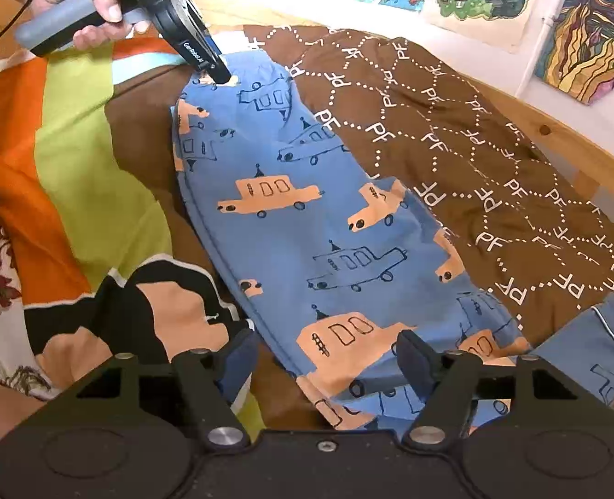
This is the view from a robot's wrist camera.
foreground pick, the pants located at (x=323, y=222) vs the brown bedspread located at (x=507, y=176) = pants
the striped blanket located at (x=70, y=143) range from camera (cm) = 24
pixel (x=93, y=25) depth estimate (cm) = 20
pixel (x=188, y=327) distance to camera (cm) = 17
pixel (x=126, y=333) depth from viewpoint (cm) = 15
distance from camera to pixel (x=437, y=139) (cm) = 40
